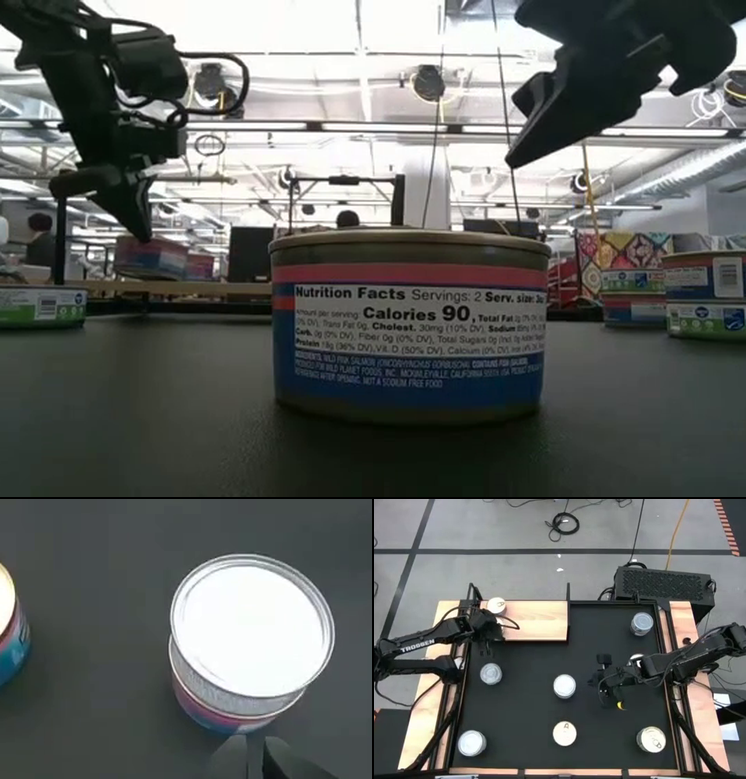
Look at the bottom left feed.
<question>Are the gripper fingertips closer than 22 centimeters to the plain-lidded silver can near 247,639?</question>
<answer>yes</answer>
